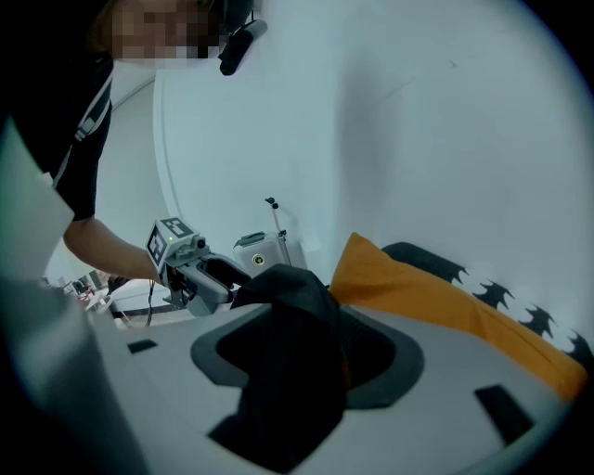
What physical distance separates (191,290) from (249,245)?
2.225 ft

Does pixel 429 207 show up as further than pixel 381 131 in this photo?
No

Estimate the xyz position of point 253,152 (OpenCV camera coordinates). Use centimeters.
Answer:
(-33.1, -59.6, 88.4)

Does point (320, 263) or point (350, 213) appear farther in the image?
point (320, 263)

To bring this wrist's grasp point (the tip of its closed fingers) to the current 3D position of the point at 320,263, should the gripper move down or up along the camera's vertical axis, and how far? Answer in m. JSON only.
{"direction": "down", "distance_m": 0.146}

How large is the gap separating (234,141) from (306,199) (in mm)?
678

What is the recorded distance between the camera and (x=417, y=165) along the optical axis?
180 millimetres

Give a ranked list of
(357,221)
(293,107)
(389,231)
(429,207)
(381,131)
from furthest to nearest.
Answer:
(293,107) > (357,221) > (389,231) > (381,131) > (429,207)

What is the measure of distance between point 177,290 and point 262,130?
108.2 cm

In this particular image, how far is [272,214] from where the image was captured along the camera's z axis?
1.029 m

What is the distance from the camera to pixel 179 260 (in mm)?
192

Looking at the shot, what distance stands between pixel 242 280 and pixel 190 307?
3.892 ft

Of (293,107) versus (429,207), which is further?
(293,107)

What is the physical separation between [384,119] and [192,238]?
17.15 inches

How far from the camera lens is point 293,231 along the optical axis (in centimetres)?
109.6

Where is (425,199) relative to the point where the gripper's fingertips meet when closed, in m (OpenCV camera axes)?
(0.217, -0.114, 0.079)

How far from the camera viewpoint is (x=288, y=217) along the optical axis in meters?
1.061

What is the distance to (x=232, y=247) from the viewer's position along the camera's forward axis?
3.410 feet

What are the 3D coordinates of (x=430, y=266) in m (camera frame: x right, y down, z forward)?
(0.200, 0.047, 0.168)

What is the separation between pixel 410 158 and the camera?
0.611 feet

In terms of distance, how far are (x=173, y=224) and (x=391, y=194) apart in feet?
1.451

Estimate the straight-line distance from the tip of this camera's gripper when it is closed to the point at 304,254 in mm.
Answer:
935

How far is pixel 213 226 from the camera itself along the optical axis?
971mm

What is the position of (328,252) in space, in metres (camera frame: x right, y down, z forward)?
(0.165, 0.098, 0.824)

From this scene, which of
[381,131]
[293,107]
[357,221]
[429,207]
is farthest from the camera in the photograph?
[293,107]

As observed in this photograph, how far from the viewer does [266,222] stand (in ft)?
3.405

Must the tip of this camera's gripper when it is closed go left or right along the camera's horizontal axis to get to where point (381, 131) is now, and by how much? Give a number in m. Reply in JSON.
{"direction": "right", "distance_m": 0.171}
